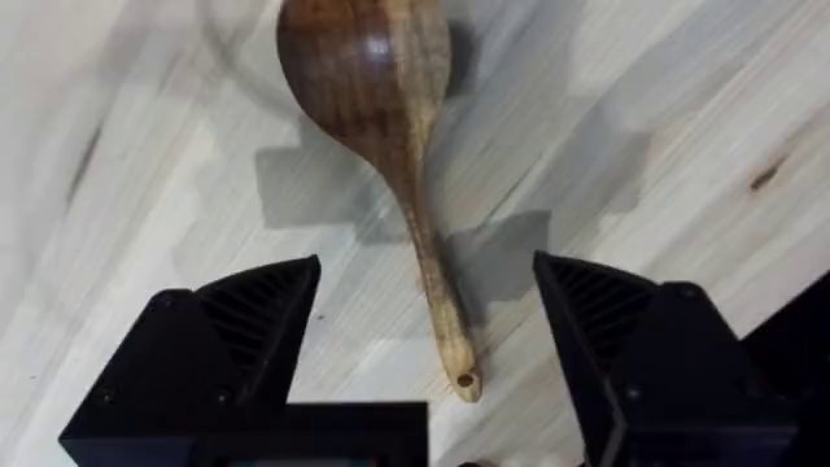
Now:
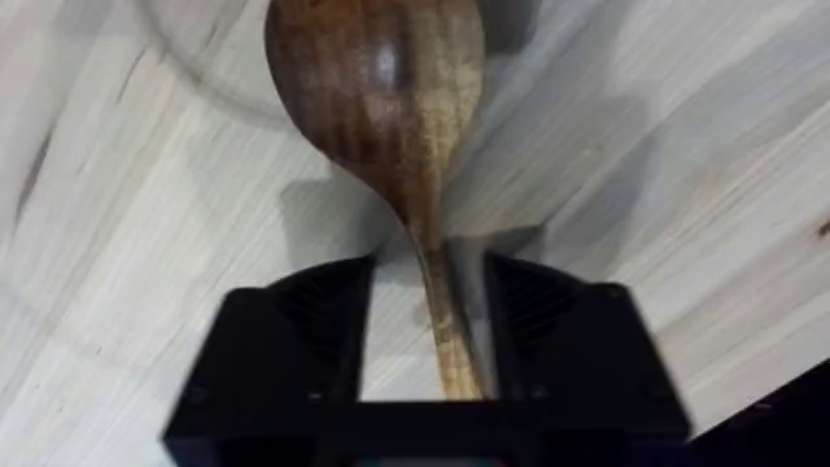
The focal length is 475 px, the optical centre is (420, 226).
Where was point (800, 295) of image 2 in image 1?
[745, 246]
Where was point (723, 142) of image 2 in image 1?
[656, 110]
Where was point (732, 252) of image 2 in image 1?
[679, 208]
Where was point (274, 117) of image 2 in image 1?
[283, 107]
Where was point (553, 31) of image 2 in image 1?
[506, 24]
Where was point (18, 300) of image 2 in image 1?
[66, 276]
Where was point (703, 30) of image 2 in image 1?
[627, 18]
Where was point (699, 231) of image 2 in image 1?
[648, 190]
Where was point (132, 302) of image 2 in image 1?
[164, 275]
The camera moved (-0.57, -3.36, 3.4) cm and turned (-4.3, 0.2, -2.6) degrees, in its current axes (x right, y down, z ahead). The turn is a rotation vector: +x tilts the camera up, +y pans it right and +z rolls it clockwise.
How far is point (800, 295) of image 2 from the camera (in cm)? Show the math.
Same point in image 1: (745, 246)
Lens distortion: small
Without the rotation = (745, 246) rotated by (4.3, -0.2, 2.6) degrees = (742, 225)
Parallax in y = 225 - 295 = -70 px
Pixels from centre = 225 - 226 = -1 px
Depth = (focal length * move down - pixels from centre * move ahead) / parallax = (475 * (-3.36) - (-1) * 3.4) / (-70) = (-1596 - (-3.4)) / (-70) = -1592.6 / (-70) = 22.8 cm
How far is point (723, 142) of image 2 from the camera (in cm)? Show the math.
Same point in image 1: (656, 110)
Lens distortion: small
Without the rotation = (656, 110) rotated by (4.3, -0.2, 2.6) degrees = (665, 83)
Parallax in y = 83 - 142 = -59 px
Pixels from centre = 83 - 226 = -143 px
Depth = (focal length * move down - pixels from centre * move ahead) / parallax = (475 * (-3.36) - (-143) * 3.4) / (-59) = (-1596 - (-486.2)) / (-59) = -1109.8 / (-59) = 18.8 cm
